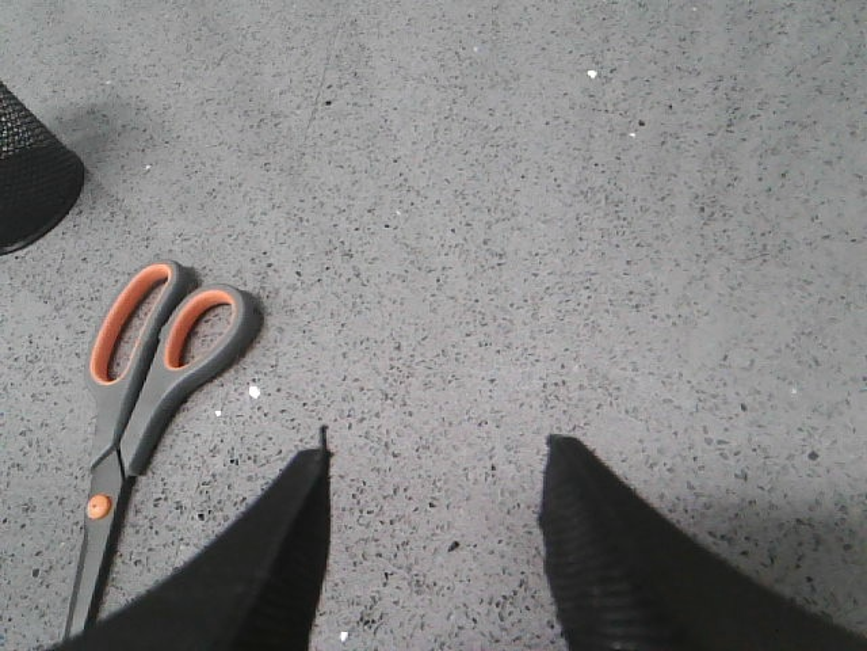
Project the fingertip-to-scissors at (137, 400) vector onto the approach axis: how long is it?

0.167 meters

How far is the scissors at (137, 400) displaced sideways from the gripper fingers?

0.132 meters left

